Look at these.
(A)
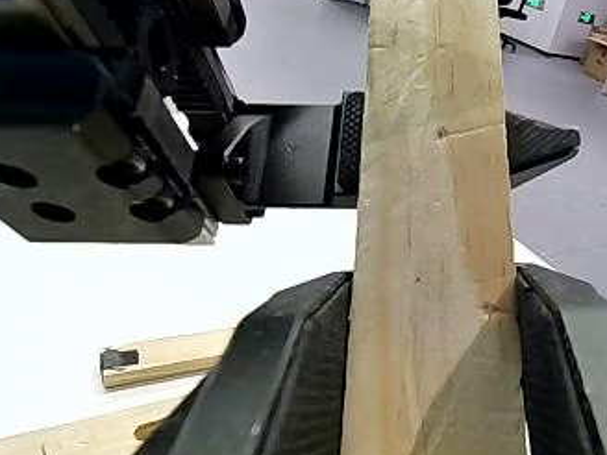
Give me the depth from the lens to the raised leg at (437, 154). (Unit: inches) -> 4.3
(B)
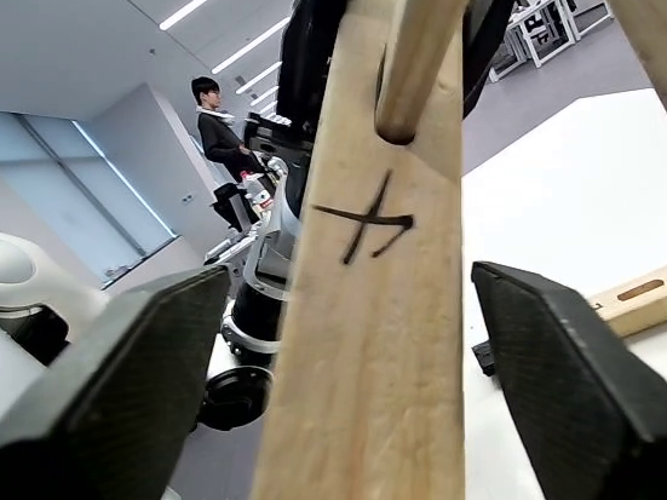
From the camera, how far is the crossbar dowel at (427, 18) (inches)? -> 2.9
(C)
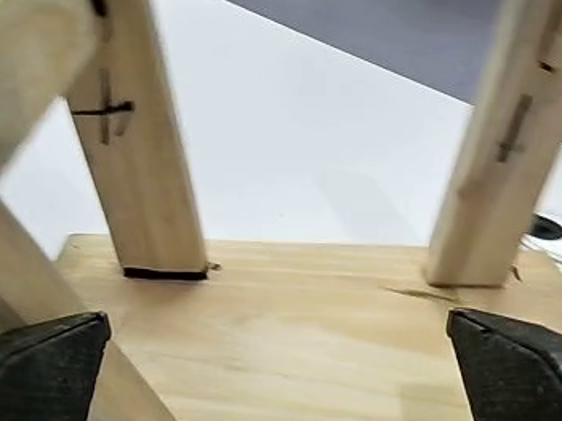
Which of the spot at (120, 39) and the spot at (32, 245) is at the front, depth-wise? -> spot at (32, 245)
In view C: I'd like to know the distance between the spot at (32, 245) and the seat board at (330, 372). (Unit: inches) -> 4.7
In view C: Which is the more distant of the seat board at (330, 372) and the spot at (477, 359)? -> seat board at (330, 372)
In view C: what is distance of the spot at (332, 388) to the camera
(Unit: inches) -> 6.6
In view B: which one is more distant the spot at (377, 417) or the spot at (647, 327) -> spot at (647, 327)
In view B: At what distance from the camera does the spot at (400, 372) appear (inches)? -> 3.1
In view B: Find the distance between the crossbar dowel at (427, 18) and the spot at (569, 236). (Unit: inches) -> 15.9
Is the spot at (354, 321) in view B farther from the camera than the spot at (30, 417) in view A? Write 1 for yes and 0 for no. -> 0
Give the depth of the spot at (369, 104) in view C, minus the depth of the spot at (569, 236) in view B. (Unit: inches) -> 3.3
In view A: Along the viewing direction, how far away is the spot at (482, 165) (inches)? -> 4.1
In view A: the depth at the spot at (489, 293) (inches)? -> 3.7
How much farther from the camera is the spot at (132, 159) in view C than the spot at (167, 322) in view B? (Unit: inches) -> 4.6
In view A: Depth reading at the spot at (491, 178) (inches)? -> 4.1
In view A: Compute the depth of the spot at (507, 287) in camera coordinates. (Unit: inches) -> 3.7
